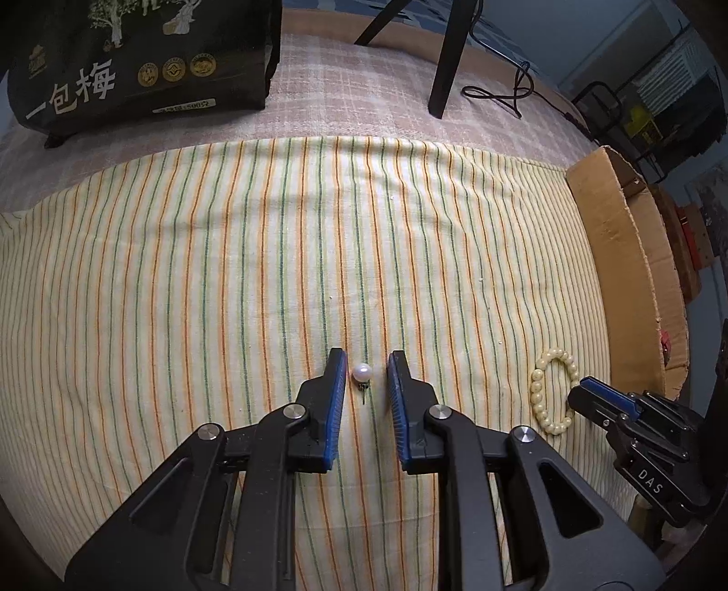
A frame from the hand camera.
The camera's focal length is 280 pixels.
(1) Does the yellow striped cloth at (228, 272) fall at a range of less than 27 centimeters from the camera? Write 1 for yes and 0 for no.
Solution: 1
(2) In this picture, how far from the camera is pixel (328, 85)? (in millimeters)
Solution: The camera is 175 millimeters from pixel (328, 85).
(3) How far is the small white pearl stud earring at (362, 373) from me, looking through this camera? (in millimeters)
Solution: Depth: 122 millimeters.
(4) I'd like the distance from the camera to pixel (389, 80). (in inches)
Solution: Close to 7.7 inches.
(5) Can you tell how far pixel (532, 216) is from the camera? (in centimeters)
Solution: Its depth is about 18.8 centimeters.
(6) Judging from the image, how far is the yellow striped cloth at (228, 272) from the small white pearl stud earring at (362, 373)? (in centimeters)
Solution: approx 7.7 centimeters
